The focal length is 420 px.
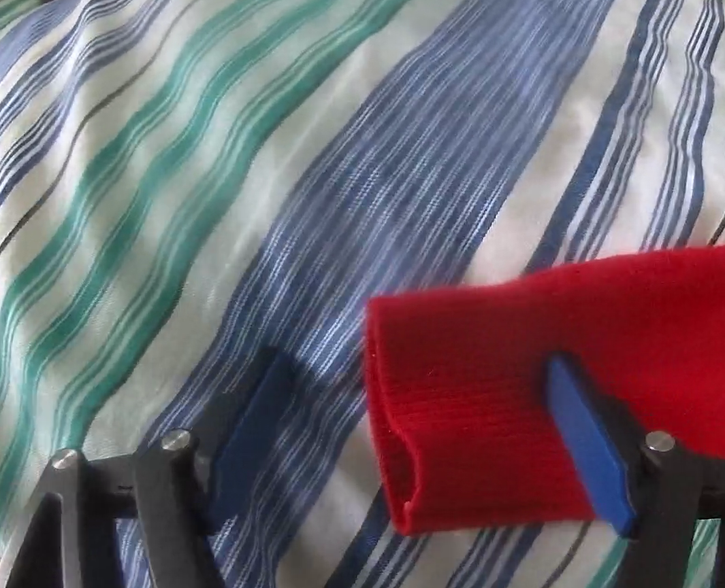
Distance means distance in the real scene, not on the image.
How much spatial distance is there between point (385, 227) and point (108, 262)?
7.8 centimetres

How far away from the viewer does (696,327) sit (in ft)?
0.32

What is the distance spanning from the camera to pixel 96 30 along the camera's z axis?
116 mm

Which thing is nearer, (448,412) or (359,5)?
(448,412)

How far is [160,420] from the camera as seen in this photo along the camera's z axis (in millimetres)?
95

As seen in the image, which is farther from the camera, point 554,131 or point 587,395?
point 554,131

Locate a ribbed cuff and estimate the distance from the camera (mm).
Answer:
(415, 442), 91 mm

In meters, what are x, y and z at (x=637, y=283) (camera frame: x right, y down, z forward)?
(0.074, -0.001, 0.095)

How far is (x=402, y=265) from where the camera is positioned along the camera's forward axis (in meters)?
0.10

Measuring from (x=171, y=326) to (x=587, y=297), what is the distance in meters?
0.11

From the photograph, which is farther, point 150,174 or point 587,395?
point 150,174

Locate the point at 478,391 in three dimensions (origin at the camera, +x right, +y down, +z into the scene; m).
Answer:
(0.027, 0.024, 0.096)

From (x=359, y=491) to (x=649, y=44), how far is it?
0.20 meters

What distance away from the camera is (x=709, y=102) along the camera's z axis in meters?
0.12

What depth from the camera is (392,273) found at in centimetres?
10.4

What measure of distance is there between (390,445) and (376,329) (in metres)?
0.03

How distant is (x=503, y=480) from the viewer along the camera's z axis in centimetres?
9.2

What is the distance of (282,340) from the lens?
10.1 cm
